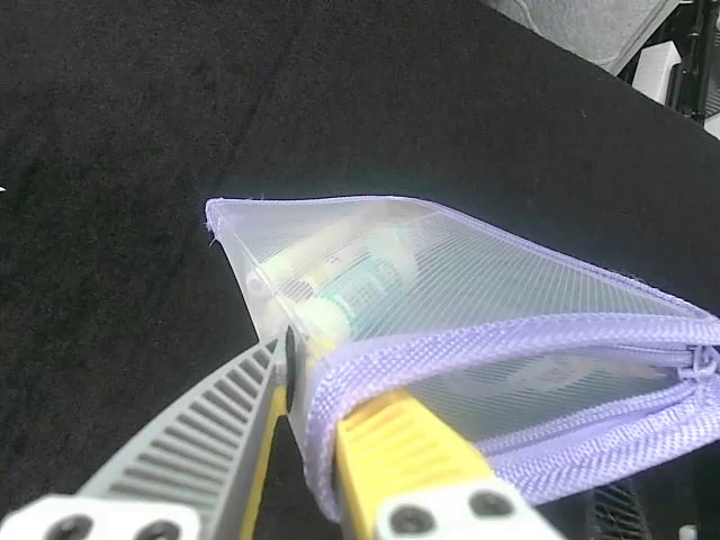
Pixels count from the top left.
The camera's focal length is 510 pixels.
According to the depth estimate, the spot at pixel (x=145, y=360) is 254 mm from the camera.
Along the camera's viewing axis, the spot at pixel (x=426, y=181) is 300 mm out.
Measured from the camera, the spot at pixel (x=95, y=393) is 247 mm away.
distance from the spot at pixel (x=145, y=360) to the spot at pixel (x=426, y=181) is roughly 181 mm
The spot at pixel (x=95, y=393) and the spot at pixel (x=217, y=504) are 200 mm apart.
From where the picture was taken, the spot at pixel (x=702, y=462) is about 318 mm away.
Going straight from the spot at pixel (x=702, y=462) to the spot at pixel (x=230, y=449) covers 347 mm.
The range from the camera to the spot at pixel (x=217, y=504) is 77 mm.
